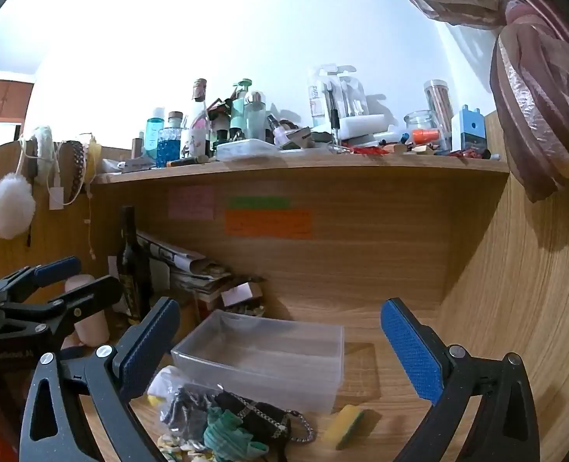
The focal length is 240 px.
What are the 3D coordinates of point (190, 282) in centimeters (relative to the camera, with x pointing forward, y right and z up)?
(45.9, -19.5, -10.7)

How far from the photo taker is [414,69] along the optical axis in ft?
1.327

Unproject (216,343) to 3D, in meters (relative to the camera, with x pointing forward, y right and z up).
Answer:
(0.424, -0.135, -0.223)

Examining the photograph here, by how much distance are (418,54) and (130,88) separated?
89.1 centimetres

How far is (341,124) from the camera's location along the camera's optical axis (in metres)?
0.288

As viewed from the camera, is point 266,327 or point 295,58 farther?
point 295,58

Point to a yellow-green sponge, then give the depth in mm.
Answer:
(344, 425), 217 mm

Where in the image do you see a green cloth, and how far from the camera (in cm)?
(228,435), 18.3 cm

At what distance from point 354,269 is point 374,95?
1.282 feet

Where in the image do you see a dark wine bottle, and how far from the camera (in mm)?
(133, 268), 386 mm

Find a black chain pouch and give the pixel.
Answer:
(259, 415)

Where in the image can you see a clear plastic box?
(263, 357)

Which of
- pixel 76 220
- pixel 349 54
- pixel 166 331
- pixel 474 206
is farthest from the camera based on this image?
pixel 349 54

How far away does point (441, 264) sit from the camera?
442 millimetres

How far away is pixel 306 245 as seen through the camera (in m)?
0.518

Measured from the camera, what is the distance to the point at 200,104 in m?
0.361

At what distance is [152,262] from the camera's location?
18.68 inches

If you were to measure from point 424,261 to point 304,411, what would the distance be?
0.381 m

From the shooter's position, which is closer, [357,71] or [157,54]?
[357,71]

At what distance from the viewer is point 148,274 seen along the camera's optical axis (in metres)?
0.414

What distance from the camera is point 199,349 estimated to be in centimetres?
36.7

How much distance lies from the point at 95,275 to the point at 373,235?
626 millimetres
